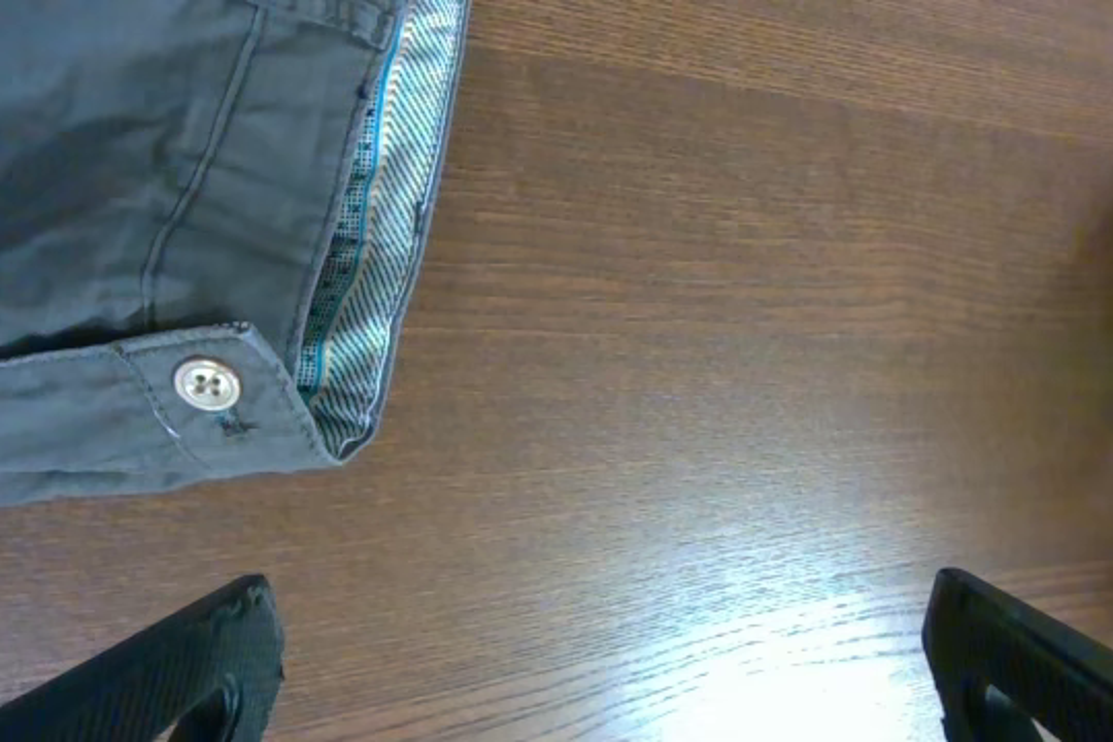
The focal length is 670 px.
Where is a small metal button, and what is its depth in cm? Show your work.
Pixel: (205, 378)
Endpoints: (174, 385), (240, 385)
Apparent span = 240 - 174 = 66 px
Physical span ~ 1.6 cm
Distance = focal length * physical span / apparent span = 670 * 1.6 / 66 = 16.2 cm
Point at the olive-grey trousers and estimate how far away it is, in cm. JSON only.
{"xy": [130, 186], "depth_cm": 17.2}
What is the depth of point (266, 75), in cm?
19.2
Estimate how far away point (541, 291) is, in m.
0.257
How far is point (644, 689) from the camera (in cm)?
28.7
